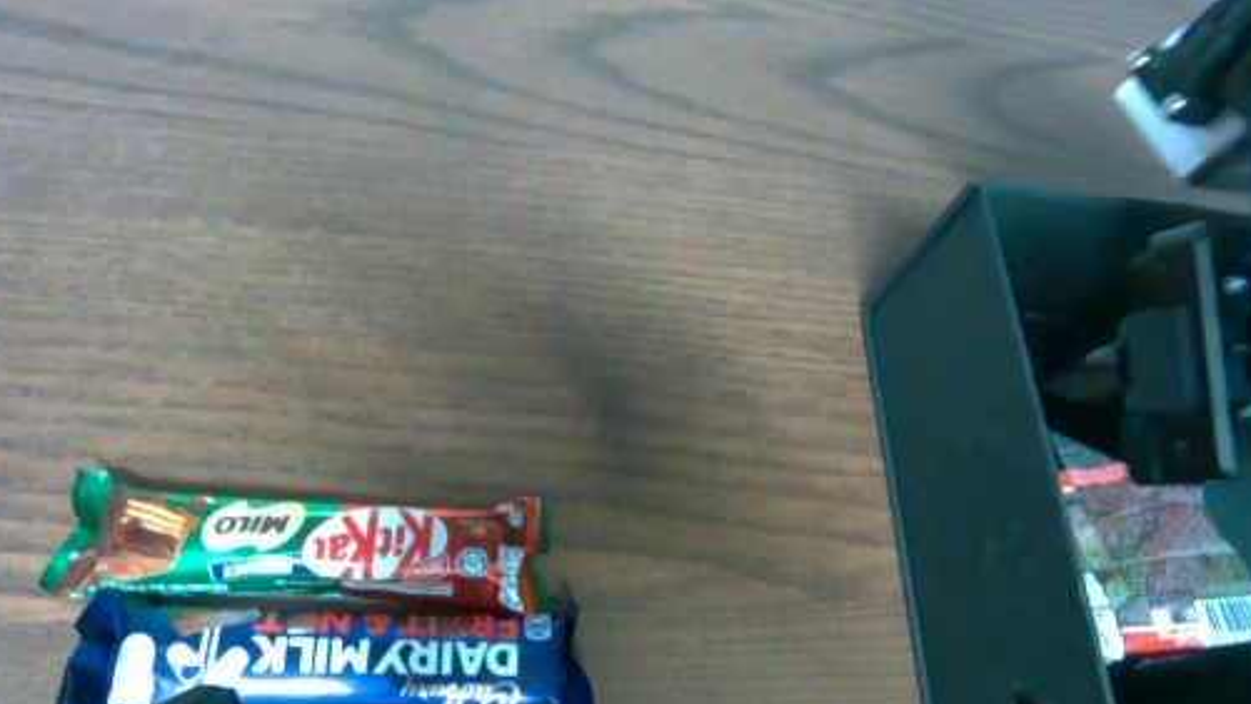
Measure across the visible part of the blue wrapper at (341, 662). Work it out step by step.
True span ≈ 13.6 cm
Edge pixels: (68, 662), (575, 662)
Apparent span = 575 − 68 = 507 px
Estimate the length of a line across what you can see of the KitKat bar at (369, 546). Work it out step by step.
True span ≈ 13.0 cm
Edge pixels: (73, 532), (534, 555)
Apparent span = √((534 − 73)² + (555 − 532)²) = 462 px
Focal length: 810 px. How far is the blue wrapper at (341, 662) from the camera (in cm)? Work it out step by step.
Depth = focal length × true span ÷ apparent span = 810 × 13.6 ÷ 507 = 21.7 cm
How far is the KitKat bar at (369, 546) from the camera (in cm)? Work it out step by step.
Depth = focal length × true span ÷ apparent span = 810 × 13.0 ÷ 462 = 22.8 cm
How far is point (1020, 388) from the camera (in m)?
0.236
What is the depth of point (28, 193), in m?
0.281
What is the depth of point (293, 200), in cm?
30.0
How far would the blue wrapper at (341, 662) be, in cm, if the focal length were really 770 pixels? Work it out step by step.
Depth = focal length × true span ÷ apparent span = 770 × 13.6 ÷ 507 = 20.7 cm
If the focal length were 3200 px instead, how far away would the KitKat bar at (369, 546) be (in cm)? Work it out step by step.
Depth = focal length × true span ÷ apparent span = 3200 × 13.0 ÷ 462 = 90.0 cm
